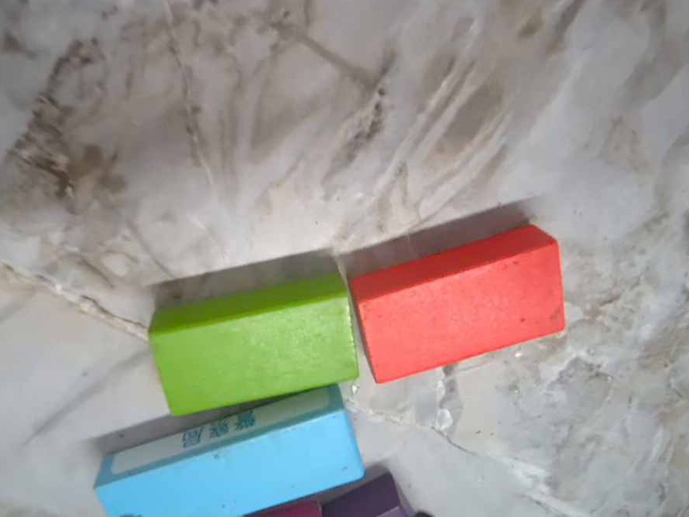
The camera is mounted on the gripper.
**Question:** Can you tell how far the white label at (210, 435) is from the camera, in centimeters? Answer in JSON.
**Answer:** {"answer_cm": 17.4}

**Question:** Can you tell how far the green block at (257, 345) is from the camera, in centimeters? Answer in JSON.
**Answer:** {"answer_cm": 15.5}

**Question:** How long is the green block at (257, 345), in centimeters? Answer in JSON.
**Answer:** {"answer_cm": 5.9}

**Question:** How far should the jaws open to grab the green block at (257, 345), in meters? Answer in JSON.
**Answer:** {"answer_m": 0.031}

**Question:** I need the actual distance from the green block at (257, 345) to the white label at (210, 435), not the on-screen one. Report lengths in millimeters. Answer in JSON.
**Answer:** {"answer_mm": 40}

